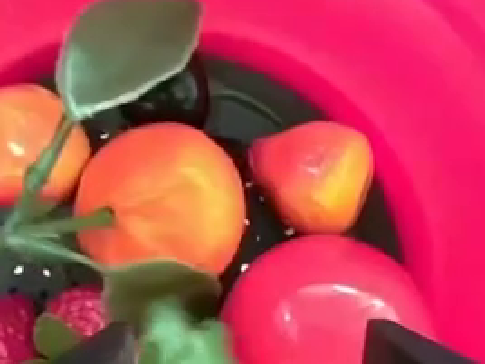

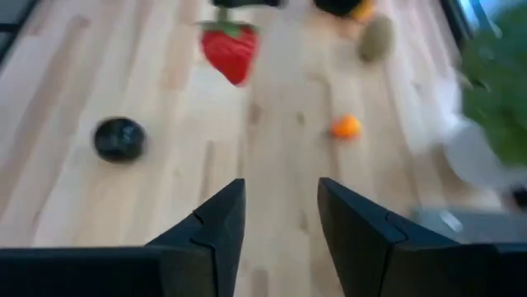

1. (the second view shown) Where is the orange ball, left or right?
right
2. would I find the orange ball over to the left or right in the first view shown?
left
